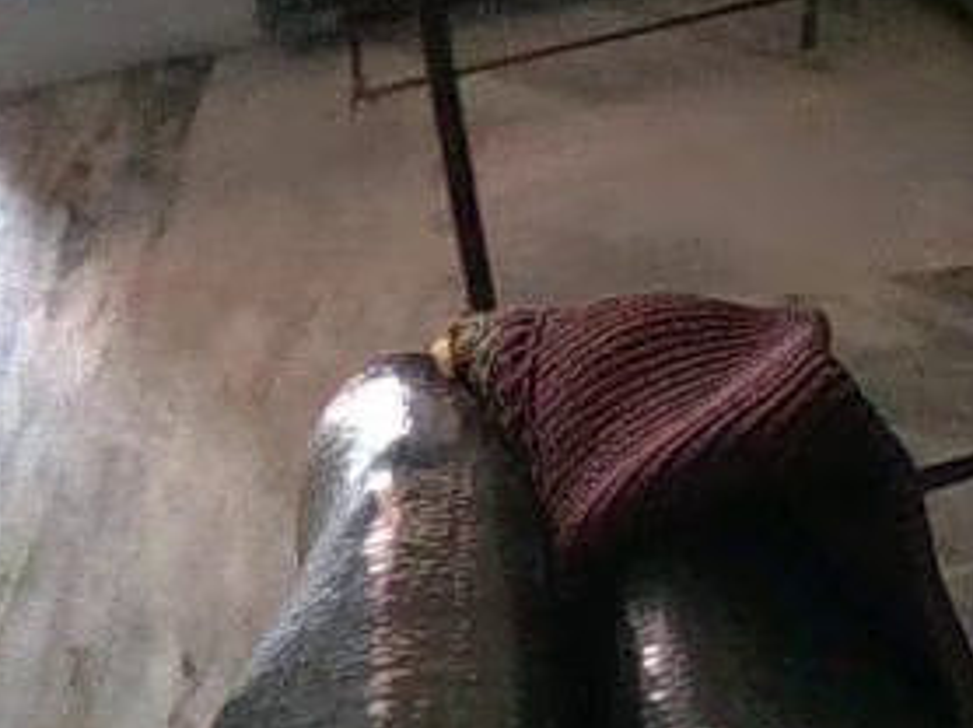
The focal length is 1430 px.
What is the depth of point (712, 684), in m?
0.06
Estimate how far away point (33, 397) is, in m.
1.08
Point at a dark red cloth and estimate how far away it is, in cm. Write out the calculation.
Pixel: (649, 411)
Edge pixels: (446, 340), (928, 539)
Span in pixels = √((928 - 446)² + (539 - 340)²) = 521 px
True span ≈ 2.8 cm
Distance = focal length · true span / span in pixels = 1430 · 2.8 / 521 = 7.7 cm
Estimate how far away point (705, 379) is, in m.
0.07
